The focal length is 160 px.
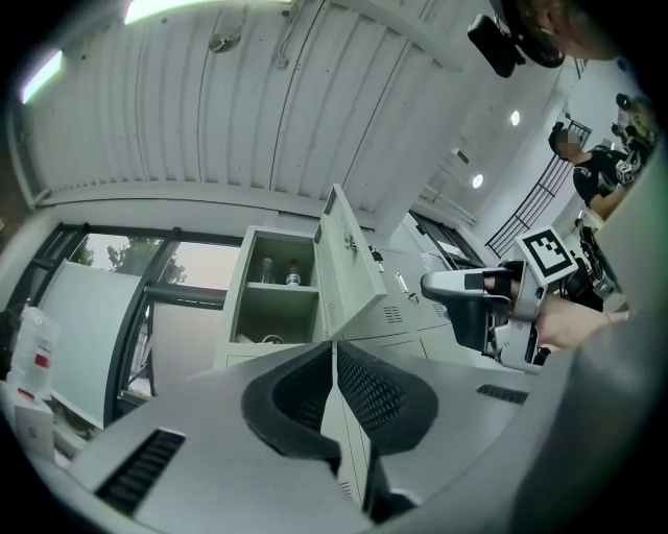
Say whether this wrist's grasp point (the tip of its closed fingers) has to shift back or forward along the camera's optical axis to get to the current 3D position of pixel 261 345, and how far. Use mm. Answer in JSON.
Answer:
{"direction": "forward", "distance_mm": 245}

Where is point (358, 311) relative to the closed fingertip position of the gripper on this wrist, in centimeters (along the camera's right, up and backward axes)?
(3.5, -3.6, -17.2)

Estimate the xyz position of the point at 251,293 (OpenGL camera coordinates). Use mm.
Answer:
(-288, -106, -500)

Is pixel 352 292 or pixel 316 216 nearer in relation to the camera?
pixel 352 292

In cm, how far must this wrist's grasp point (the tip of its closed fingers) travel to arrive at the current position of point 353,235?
25.7

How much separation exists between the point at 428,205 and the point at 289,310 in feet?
16.988

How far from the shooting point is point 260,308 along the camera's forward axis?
556 millimetres

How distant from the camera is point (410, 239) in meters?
2.213

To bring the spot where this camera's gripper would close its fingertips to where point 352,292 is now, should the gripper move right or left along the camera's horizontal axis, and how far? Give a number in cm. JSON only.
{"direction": "right", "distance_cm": 2.7}

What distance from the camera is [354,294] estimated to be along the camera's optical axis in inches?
12.06

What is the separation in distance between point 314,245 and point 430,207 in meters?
5.067

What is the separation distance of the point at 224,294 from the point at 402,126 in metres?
2.209

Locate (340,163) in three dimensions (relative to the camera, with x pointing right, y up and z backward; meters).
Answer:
(0.059, 1.016, -1.454)

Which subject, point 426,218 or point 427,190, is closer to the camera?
point 427,190

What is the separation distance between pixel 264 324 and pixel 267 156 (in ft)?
4.866

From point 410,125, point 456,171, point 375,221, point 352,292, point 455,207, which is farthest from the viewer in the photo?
point 455,207

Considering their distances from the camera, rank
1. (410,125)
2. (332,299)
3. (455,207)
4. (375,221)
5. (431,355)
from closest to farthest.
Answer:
1. (332,299)
2. (431,355)
3. (410,125)
4. (375,221)
5. (455,207)

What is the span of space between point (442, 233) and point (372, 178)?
426.6 cm

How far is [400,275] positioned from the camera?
746mm

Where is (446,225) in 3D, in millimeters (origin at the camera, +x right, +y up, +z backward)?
(4001, 1335, -4942)

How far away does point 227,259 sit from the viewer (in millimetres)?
1380

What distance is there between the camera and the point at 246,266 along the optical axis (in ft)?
1.647

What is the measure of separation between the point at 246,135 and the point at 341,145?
88.9 cm

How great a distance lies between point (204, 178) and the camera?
1.241 metres

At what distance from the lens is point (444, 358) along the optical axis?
1.643ft

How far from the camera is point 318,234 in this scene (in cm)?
63.9
